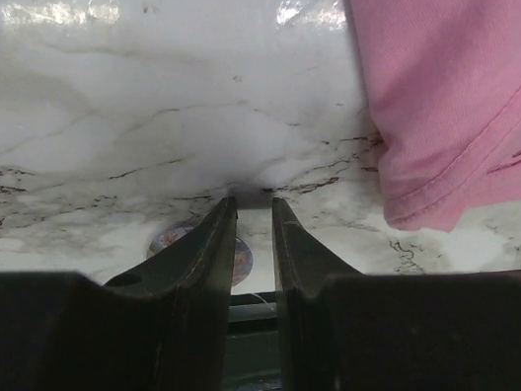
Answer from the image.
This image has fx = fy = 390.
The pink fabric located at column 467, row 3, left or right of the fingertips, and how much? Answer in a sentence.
The left/right displacement of the pink fabric located at column 467, row 3 relative to the tool tip is 58 mm right.
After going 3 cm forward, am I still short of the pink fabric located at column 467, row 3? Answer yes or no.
no
